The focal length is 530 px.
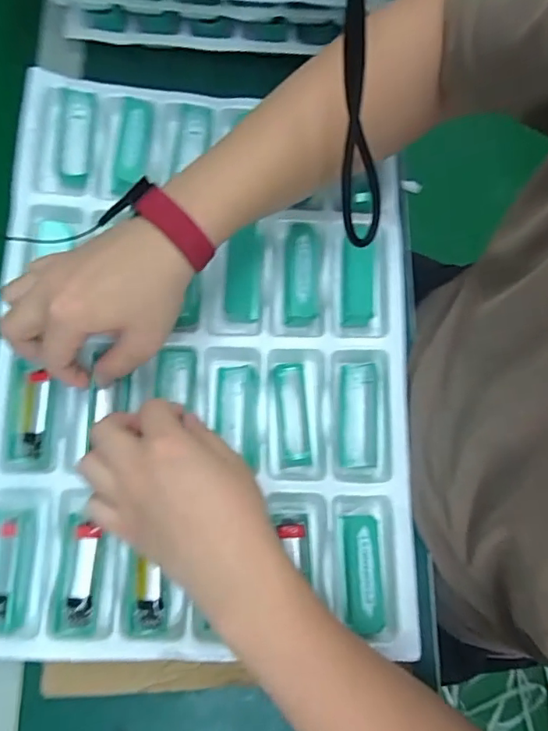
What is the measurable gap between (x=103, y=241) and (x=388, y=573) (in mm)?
303

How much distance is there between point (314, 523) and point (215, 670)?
12.0cm

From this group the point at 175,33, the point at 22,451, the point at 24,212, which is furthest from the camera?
the point at 175,33

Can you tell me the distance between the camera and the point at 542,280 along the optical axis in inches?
12.17

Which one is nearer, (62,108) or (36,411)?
(36,411)

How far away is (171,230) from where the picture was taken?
0.336 metres

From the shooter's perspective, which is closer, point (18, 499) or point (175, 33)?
point (18, 499)

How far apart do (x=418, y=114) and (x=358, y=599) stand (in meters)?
0.356

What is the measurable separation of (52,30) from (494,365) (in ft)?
1.566

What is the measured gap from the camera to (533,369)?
0.309 metres

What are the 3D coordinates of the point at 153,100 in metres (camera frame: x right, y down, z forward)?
(-0.107, -0.232, 0.471)

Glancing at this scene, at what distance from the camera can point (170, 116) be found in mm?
476

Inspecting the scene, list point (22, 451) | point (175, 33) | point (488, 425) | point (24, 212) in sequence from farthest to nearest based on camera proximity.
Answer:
point (175, 33) → point (24, 212) → point (22, 451) → point (488, 425)

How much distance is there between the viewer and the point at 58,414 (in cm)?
39.1

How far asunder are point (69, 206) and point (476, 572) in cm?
41.8

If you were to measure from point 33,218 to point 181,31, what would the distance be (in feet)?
0.754

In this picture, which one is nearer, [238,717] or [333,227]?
[238,717]

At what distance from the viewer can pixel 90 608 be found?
362 millimetres

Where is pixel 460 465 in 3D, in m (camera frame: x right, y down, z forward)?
(0.128, 0.070, 0.368)

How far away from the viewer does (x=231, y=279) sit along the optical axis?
463 millimetres

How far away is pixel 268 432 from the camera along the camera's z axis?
39.8 cm

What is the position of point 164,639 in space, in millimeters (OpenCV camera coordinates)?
(-76, 188, 354)

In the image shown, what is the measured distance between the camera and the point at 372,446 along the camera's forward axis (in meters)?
0.405
